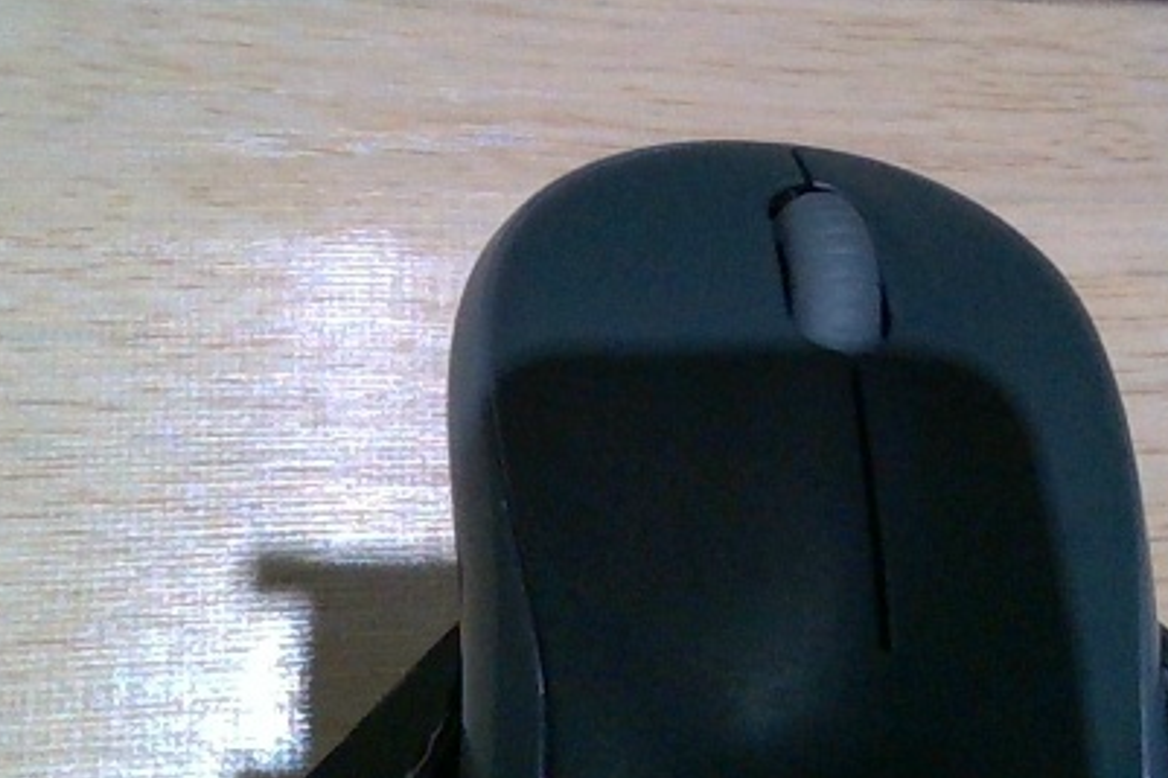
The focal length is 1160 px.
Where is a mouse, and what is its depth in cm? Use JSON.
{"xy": [819, 770], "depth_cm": 7.6}
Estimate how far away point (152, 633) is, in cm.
10.2
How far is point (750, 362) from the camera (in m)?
0.09
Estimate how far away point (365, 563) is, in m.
0.11
